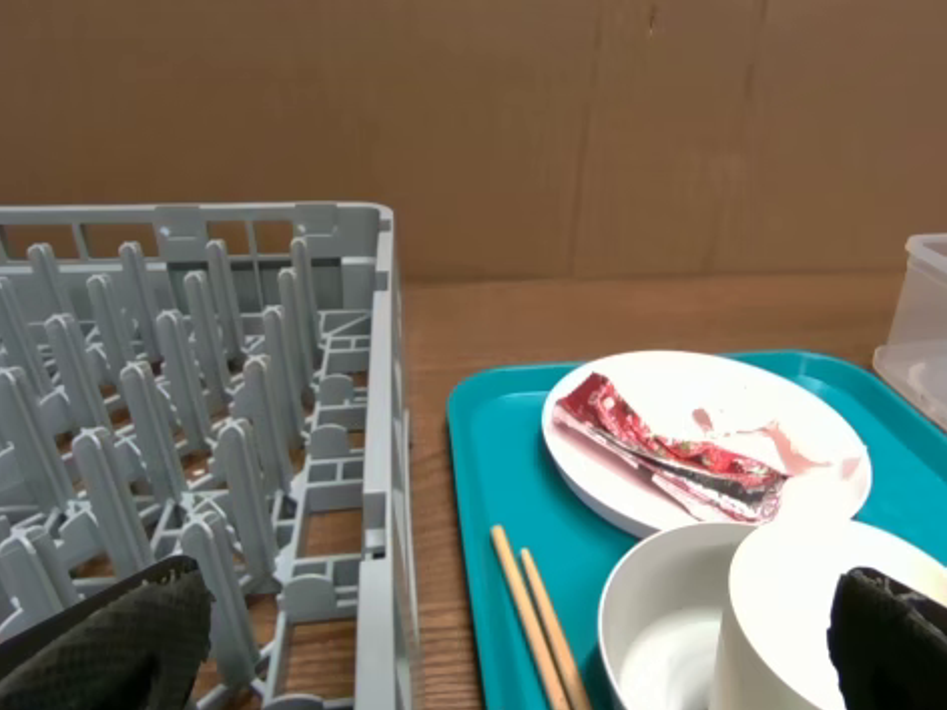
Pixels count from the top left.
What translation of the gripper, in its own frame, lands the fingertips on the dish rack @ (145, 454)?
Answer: 18.1 centimeters to the left, 10.5 centimeters down and 18.9 centimeters forward
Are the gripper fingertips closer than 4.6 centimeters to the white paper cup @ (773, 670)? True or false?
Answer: false
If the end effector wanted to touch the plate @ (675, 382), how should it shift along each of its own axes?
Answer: 10.4 centimeters to the right, 13.6 centimeters down and 32.5 centimeters forward
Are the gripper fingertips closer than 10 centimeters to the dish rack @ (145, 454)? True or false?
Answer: false
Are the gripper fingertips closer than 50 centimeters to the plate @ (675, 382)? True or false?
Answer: true
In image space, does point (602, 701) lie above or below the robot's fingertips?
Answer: below
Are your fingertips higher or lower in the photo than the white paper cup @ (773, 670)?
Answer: higher
